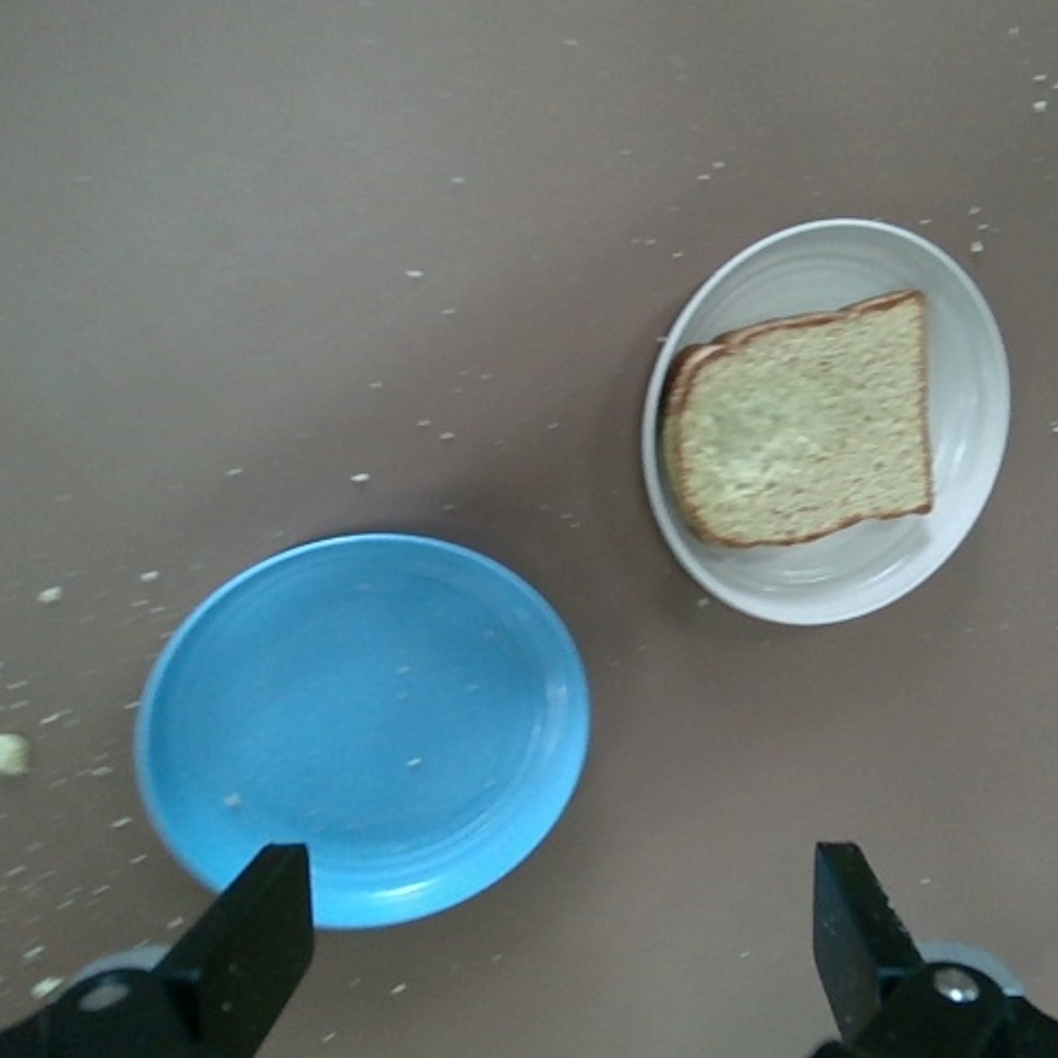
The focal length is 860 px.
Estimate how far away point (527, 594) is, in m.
0.387
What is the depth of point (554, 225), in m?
0.376
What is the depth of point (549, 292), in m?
0.383
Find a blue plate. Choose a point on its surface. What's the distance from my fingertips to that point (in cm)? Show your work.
Where the fingertips would meet: pixel (566, 861), depth: about 16.4 cm
Blue plate: pixel (371, 704), depth: about 40.1 cm
Ahead = object depth - fingertip depth = 40.1 - 16.4 = 23.7 cm
Right of the fingertips: about -10.7 cm
Down from the fingertips: about 1.6 cm
Total distance = sqrt(ahead^2 + right^2 + down^2) = sqrt(23.7^2 + (-10.7)^2 + 1.6^2) = 26.1 cm
